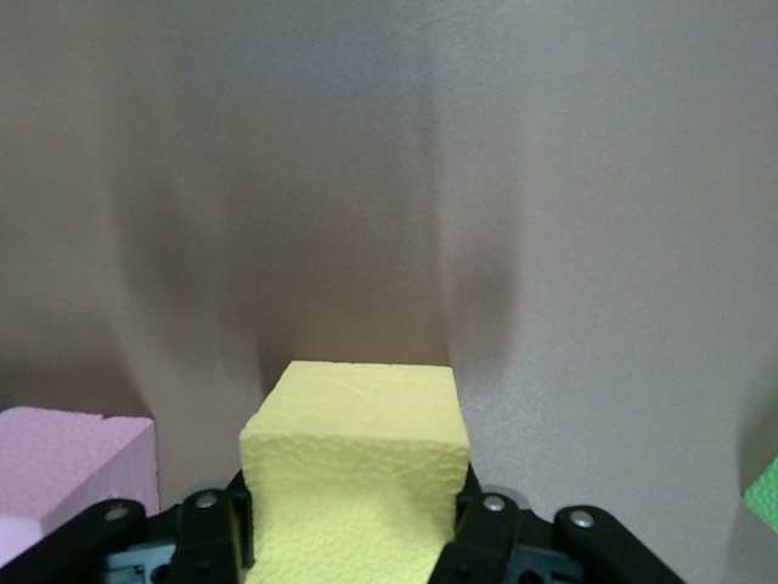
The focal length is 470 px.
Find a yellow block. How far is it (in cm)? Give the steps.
Position in the image: (355, 450)
Edges: (243, 472), (466, 472)
Span in the image = 466 − 243 = 223 px
Physical span ≈ 5.6 cm
Distance = focal length × physical span ÷ span in the image = 470 × 5.6 ÷ 223 = 11.8 cm
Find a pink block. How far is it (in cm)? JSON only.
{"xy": [66, 461], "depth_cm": 15.6}
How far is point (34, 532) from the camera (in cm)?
13.1
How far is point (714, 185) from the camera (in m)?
0.160
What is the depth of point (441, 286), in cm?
17.1
